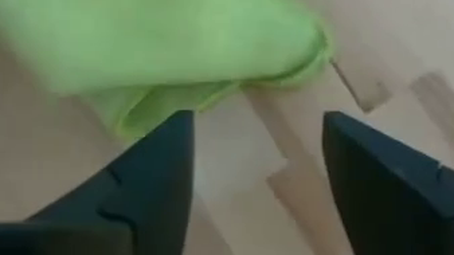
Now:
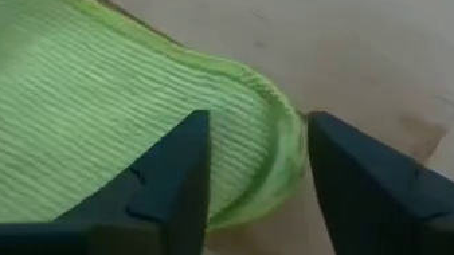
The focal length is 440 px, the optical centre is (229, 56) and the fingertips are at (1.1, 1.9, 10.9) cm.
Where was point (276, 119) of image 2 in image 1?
[323, 43]
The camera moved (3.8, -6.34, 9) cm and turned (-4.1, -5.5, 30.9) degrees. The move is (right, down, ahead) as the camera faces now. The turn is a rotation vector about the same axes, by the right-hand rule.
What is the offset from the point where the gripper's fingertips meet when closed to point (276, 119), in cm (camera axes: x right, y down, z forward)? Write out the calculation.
In image 1: (323, 43)
Lens distortion: small
With the camera's turn undone = (323, 43) rotated by (4.1, 5.5, -30.9) degrees = (338, -47)
Shift in y = -47 − 119 = -166 px
Pixels from centre = -47 − 56 = -103 px
Depth = (focal length × move down − pixels from centre × move ahead) / shift = (440 × (-6.34) − (-103) × 9) / (-166) = (-2789.6 − (-927)) / (-166) = -1862.6 / (-166) = 11.2 cm
Right of the camera = (x − centre x) × depth / focal length = (276 − 229) × 11.2 / 440 = 1.2 cm
Down from the camera = (y − centre y) × depth / focal length = (119 − 56) × 11.2 / 440 = 1.6 cm
Offset = (right, down, depth) − fingertips = (1.2, 1.6, 11.2) − (1.1, 1.9, 10.9) = (0.1, -0.3, 0.3) cm
Between the fingers? yes
